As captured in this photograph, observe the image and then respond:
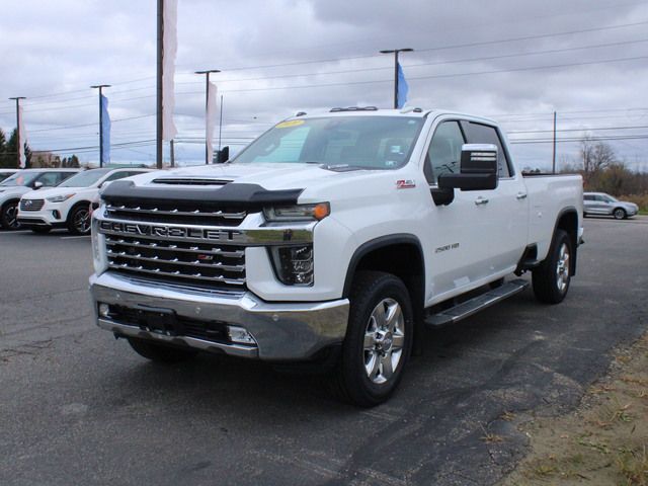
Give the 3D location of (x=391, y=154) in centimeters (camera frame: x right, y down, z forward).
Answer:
(51, -67, 503)

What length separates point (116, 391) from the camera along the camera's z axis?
4.60m

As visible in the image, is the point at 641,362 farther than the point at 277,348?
Yes

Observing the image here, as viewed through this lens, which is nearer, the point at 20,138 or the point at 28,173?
the point at 28,173

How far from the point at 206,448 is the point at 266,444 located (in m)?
0.34

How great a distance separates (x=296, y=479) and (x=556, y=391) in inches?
88.3

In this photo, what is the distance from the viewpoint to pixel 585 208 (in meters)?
39.2

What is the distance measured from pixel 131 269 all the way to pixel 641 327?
5095mm

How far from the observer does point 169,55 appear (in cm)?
2059

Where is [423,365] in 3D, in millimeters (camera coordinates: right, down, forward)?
(804, 984, 5320)

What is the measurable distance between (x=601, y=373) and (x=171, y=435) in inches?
130

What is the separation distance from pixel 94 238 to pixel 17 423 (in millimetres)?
1303

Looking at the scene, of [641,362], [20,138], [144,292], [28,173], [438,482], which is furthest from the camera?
[20,138]

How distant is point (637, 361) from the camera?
5406 millimetres

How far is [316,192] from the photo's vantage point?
12.4ft

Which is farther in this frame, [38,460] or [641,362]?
[641,362]

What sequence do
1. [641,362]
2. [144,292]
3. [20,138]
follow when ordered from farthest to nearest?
[20,138], [641,362], [144,292]

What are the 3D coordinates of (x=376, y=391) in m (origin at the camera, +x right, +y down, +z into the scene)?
(0.34, 0.96, 4.25)

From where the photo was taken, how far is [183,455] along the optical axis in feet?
11.8

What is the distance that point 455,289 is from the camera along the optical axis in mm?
5328

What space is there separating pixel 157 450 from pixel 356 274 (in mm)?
1572

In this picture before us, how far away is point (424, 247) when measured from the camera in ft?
15.4

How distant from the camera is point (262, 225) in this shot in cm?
373
